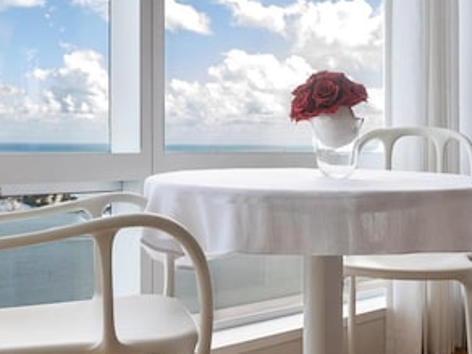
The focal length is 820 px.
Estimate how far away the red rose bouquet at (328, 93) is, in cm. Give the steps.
Endpoints: (289, 112), (366, 89)
True span ≈ 19.2 cm
Span in pixels = √((366 - 289)² + (112 - 89)²) = 80 px
Depth = focal length · true span / span in pixels = 820 · 19.2 / 80 = 196.8 cm
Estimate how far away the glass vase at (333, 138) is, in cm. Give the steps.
Endpoints: (341, 107), (341, 178)
True span ≈ 17.3 cm
Span in pixels = 178 - 107 = 71 px
Depth = focal length · true span / span in pixels = 820 · 17.3 / 71 = 199.8 cm
